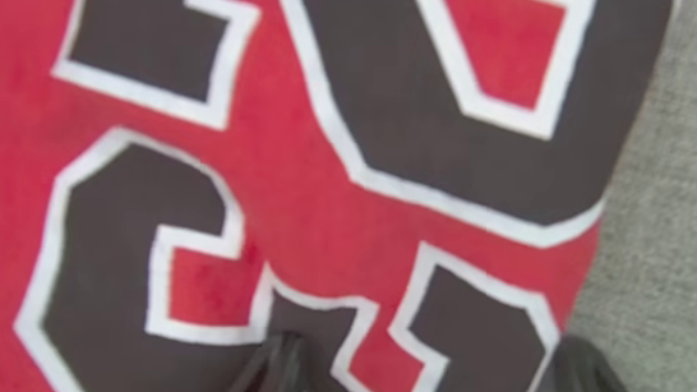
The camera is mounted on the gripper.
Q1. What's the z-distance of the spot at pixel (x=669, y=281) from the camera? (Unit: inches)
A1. Around 3.4 in.

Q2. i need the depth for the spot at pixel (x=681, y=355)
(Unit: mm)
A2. Around 87 mm.

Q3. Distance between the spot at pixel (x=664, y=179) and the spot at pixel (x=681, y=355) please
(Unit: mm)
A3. Around 26 mm.

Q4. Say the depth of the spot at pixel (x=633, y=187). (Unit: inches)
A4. Around 3.5 in.

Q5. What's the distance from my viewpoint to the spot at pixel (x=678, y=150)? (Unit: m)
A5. Around 0.086 m.

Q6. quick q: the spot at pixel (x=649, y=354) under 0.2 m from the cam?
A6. Yep.

